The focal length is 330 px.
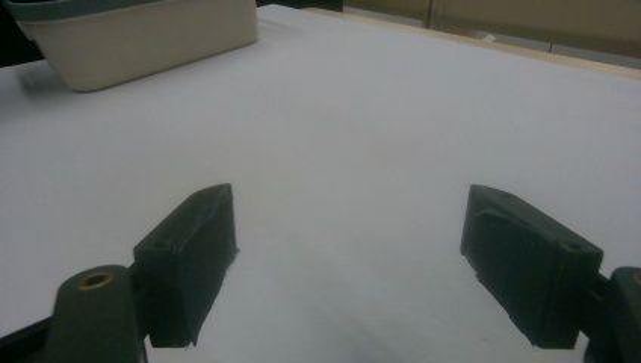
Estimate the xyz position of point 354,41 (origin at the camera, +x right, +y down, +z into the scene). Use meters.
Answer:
(0.048, -0.193, 0.452)

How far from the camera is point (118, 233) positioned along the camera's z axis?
0.20m

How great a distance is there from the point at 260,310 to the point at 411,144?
0.550 feet

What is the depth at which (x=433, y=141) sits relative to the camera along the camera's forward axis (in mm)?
258

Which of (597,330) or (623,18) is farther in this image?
(623,18)

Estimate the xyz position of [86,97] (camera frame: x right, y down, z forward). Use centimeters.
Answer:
(-24.8, -9.0, 34.7)

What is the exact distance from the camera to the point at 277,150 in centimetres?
25.7

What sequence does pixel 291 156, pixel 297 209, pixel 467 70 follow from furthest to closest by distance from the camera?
pixel 467 70
pixel 291 156
pixel 297 209

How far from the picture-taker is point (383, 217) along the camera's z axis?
0.650ft

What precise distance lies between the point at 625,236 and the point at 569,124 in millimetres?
123

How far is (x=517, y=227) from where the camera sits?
7.3 centimetres

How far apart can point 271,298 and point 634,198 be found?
0.736ft

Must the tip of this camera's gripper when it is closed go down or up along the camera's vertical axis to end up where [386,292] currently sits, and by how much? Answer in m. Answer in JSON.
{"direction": "down", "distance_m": 0.047}

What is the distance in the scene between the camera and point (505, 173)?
22.4 centimetres

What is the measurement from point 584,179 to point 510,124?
0.241 feet

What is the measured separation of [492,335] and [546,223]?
0.306 feet

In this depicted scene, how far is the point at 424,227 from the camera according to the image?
19.0cm

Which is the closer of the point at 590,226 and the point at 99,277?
the point at 99,277

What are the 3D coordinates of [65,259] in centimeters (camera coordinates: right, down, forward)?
(-14.3, 4.4, 18.3)

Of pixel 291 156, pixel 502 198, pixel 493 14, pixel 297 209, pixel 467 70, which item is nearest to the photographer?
pixel 502 198

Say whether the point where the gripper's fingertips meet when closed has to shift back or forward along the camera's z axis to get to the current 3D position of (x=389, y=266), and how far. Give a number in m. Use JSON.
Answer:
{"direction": "forward", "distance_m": 0.058}

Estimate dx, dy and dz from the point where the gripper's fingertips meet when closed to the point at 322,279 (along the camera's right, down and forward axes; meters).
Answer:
(-0.007, 0.043, 0.055)

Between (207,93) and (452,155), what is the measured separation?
0.817ft

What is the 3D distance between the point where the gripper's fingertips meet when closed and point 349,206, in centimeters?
9.5

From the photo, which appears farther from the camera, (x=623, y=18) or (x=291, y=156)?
(x=623, y=18)

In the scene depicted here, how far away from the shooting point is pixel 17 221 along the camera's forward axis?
208 mm

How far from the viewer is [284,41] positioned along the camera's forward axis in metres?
0.47
